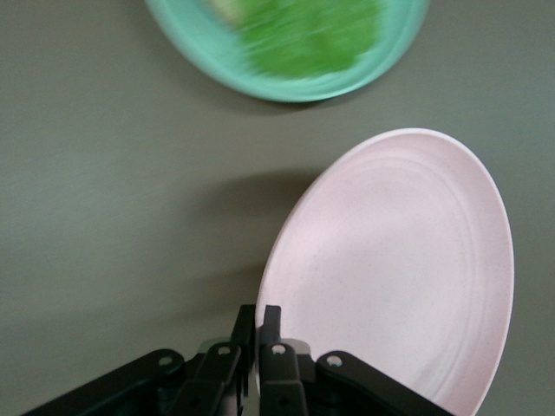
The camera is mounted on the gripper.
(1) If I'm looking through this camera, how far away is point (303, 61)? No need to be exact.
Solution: Close to 0.24m.
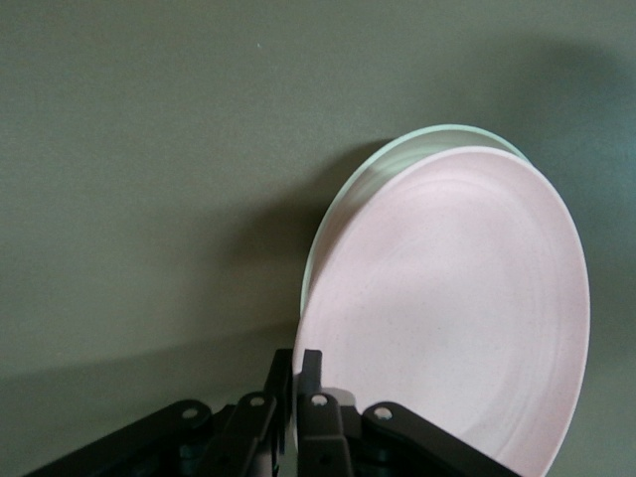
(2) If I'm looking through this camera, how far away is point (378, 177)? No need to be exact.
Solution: Close to 0.19m.
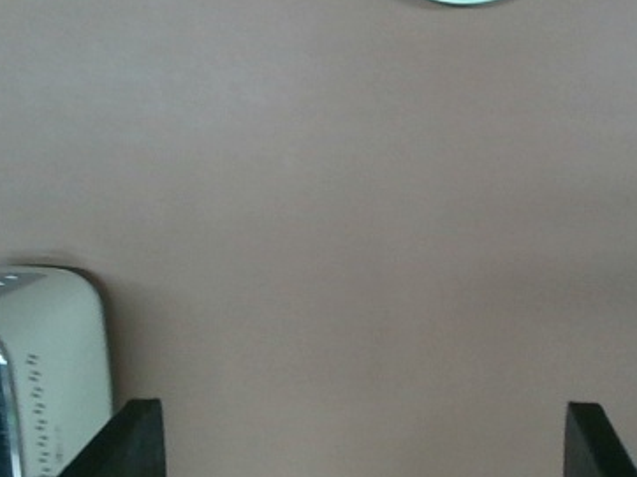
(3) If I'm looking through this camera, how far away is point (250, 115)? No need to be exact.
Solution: Close to 0.66m.
